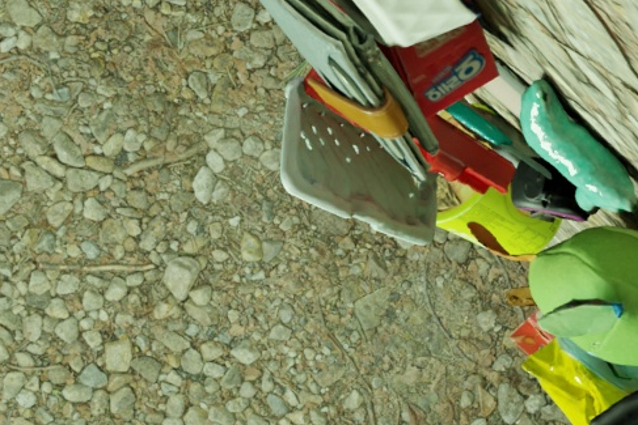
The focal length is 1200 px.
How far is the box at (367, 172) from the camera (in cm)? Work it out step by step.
Edge pixels: (283, 128), (436, 215)
True span ≈ 12.3 cm
Span in pixels = √((436 − 283)² + (215 − 128)²) = 176 px
Depth = focal length × true span / span in pixels = 1200 × 12.3 / 176 = 83.9 cm
